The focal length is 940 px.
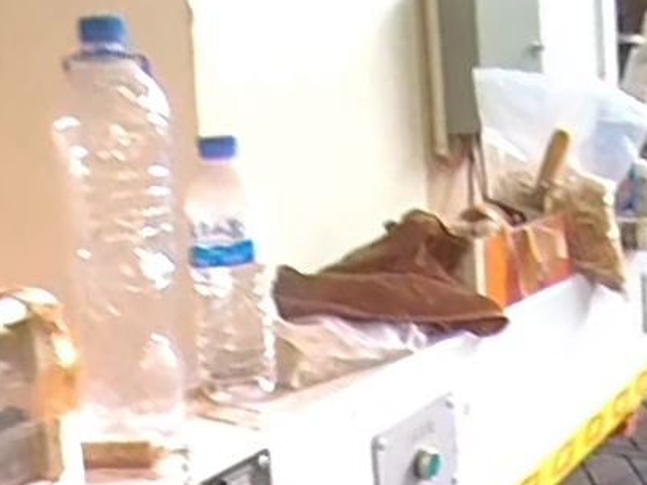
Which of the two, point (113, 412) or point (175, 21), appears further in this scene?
point (175, 21)

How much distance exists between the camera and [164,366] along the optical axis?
2.278ft

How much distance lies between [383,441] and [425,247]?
9.08 inches

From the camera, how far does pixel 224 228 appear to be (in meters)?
0.751

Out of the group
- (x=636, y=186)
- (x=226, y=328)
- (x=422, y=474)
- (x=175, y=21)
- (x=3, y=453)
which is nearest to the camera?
(x=3, y=453)

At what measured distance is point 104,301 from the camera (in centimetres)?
65.8

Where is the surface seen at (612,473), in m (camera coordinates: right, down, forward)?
(0.546, 0.435, 1.749)

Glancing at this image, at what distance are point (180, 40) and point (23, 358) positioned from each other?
6.276 feet

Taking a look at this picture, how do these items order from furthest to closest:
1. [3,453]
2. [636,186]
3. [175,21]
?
1. [175,21]
2. [636,186]
3. [3,453]

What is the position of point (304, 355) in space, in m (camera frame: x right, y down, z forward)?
(-0.016, 0.096, 0.798)

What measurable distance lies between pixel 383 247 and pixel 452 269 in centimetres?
7.9

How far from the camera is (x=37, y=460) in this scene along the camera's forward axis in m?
0.590

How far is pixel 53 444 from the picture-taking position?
23.21 inches

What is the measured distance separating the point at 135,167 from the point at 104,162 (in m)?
0.030

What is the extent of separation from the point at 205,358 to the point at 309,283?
0.175 metres

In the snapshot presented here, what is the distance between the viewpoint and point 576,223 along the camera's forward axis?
3.997 ft

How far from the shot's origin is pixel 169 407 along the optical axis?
711mm

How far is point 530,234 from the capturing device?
42.56 inches

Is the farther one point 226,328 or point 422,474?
point 422,474

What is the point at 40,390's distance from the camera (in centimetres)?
59.5

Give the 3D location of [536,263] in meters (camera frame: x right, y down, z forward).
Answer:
(0.250, 0.024, 1.086)

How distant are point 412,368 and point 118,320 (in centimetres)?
31.9

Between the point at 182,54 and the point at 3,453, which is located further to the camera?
the point at 182,54
